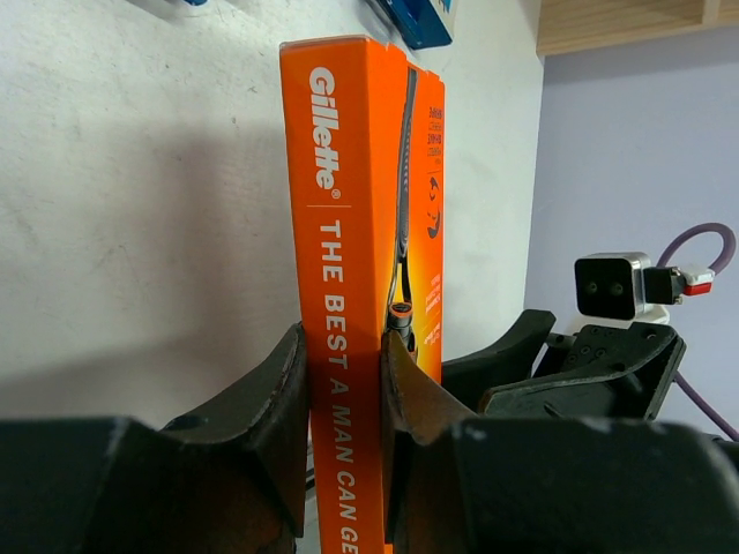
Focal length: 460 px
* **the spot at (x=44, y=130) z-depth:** 14.5 cm.
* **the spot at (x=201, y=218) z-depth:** 19.9 cm.
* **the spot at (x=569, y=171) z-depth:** 75.4 cm.
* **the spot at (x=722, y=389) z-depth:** 64.8 cm.
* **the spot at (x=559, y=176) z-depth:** 76.3 cm.
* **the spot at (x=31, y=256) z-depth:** 14.5 cm.
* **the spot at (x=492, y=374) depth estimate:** 26.8 cm.
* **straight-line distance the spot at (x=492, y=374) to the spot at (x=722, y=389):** 58.9 cm.
